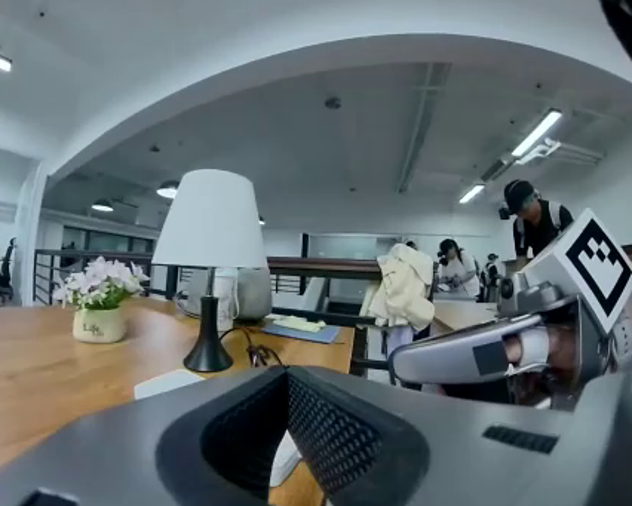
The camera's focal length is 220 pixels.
From where this photo was taken, how far away is the point at column 248, row 115? Report lengths in cm. Use a full sentence. Answer: The distance from the camera to the point at column 248, row 115 is 296 cm.
More than 20 cm between the camera and the lamp @ column 209, row 224? Answer: Yep
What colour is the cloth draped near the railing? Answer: Cream or off-white
So how far is the point at column 419, row 74 from the lamp @ column 209, row 224? Report lengths in cm. Use a full sentence. Answer: A string stretched from the point at column 419, row 74 to the lamp @ column 209, row 224 would measure 319 cm.
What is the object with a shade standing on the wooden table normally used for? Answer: It is used to give light.
Estimate depth: the point at column 438, row 371. Report lengths in cm. Use a full sentence. Answer: The camera's distance to the point at column 438, row 371 comes out to 12 cm.
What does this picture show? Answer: A wide-angle view of an indoor workspace with a table lamp and a pot of flowers on a wooden table, people standing in the background, and gripper equipment in the foreground.
